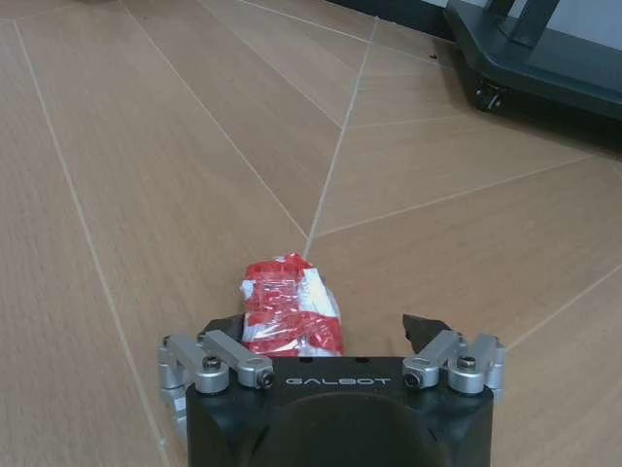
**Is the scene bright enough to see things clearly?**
Yes, it's evenly lit.

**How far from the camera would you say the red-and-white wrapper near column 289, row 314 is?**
Approximately 19.0 centimetres.

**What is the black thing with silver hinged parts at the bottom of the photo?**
It is a robot gripper with the word GALBOT on it.

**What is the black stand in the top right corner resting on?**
The black stand is resting on the brown floor.

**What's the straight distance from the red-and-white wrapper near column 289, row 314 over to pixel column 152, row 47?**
Approximately 43.6 centimetres.

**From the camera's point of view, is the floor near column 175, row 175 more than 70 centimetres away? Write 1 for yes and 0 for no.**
0

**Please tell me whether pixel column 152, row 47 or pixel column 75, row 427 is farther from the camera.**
Pixel column 152, row 47.

